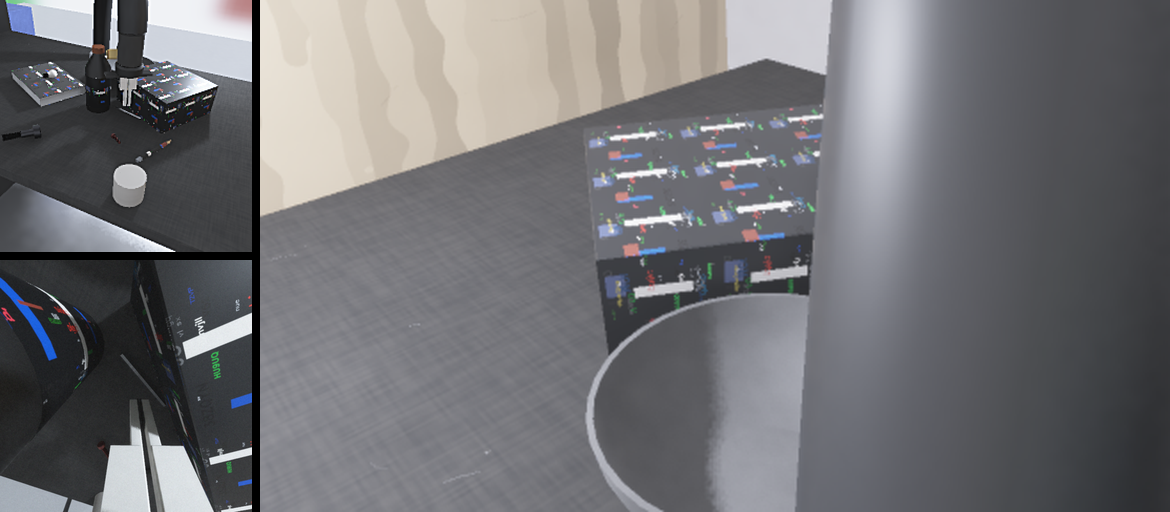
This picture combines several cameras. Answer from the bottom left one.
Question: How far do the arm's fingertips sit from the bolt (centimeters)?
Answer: 10.0

